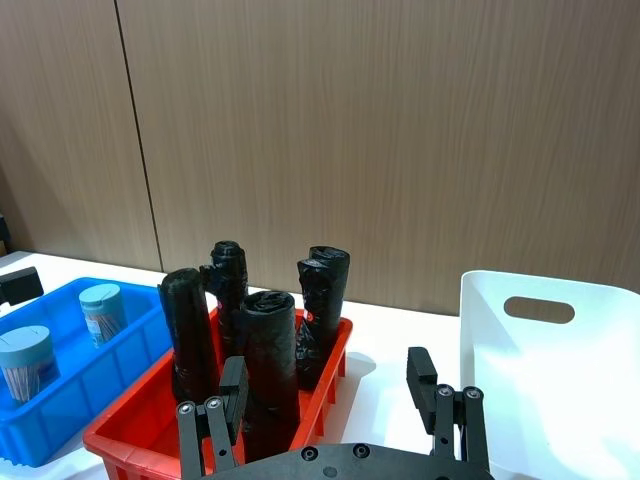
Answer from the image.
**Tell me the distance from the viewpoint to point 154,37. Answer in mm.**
601mm

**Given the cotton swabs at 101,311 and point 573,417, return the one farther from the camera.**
the cotton swabs at 101,311

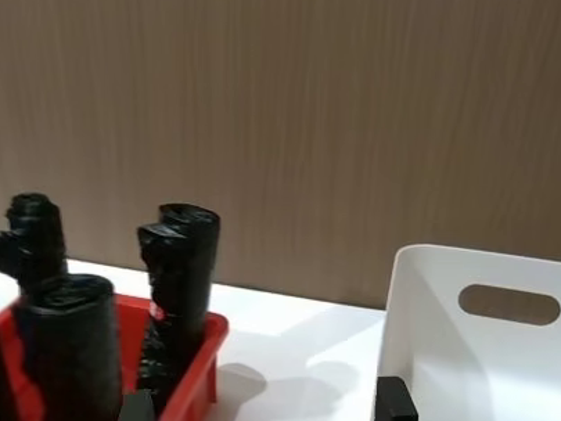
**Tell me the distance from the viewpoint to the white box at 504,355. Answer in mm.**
479mm

